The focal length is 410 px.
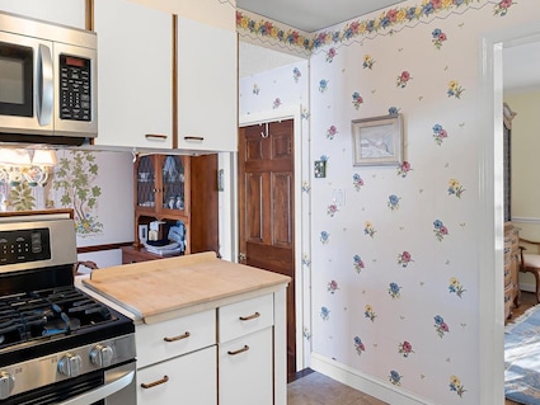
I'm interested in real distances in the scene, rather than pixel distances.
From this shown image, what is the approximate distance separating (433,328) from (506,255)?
6.90 ft

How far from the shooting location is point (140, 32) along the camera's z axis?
1.66 metres

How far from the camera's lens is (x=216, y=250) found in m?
2.86

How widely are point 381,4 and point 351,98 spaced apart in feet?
1.92

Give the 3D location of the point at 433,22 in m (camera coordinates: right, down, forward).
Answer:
(0.92, -1.03, 2.39)

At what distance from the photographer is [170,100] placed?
177 centimetres

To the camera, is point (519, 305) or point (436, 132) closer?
point (436, 132)

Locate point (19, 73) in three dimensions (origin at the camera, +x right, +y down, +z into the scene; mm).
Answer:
(-841, -435, 1318)

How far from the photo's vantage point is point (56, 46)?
1.36m

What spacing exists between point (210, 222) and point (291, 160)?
78 centimetres

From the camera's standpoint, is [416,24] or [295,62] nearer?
[416,24]

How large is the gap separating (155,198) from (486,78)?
7.12 ft

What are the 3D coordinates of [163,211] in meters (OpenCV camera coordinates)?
(-0.78, 0.06, 2.95)

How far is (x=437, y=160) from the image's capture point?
2418 millimetres

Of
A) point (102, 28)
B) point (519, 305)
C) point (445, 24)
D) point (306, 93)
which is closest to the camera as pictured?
point (102, 28)

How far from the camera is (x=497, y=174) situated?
223 centimetres

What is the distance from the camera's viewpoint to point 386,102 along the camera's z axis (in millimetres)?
2609

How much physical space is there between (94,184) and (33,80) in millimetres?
878

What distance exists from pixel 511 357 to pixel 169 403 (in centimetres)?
297

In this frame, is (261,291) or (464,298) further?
(464,298)

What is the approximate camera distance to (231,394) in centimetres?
172

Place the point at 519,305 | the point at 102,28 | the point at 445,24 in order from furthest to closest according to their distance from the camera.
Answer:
the point at 519,305, the point at 445,24, the point at 102,28

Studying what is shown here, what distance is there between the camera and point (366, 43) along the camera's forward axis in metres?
2.69
